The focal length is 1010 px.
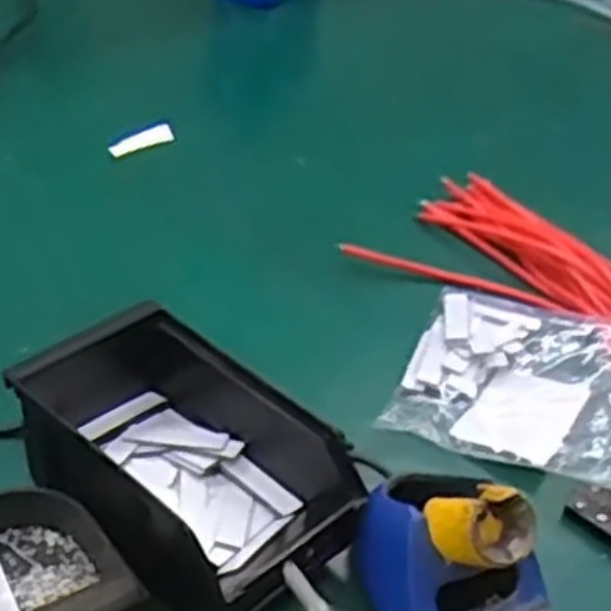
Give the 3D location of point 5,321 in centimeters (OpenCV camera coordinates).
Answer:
(-19.7, 1.0, 65.2)

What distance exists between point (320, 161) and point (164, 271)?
0.20m

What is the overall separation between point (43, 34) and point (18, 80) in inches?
4.01

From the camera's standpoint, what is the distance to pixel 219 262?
2.385 feet

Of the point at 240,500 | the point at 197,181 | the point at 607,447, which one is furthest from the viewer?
the point at 197,181

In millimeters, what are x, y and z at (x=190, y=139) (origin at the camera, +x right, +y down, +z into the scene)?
(-100, -140, 877)

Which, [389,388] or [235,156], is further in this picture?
[235,156]

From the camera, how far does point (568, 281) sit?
2.378 feet

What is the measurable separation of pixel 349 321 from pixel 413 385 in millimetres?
78

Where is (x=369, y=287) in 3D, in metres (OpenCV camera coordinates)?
(0.044, -0.012, 0.724)

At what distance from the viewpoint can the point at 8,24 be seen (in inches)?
39.84

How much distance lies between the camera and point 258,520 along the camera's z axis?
519 mm

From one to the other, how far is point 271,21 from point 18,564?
812 mm

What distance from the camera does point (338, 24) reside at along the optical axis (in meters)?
1.17

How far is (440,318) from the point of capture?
68.8 centimetres

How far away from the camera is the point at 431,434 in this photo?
0.60 meters

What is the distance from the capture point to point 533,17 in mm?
1155

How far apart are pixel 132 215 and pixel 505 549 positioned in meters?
0.42

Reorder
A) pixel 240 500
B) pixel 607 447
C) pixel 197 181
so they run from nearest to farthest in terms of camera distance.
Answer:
1. pixel 240 500
2. pixel 607 447
3. pixel 197 181

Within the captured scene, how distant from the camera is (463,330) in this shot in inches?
26.50

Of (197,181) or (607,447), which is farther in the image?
(197,181)

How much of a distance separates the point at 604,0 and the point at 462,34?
0.535ft
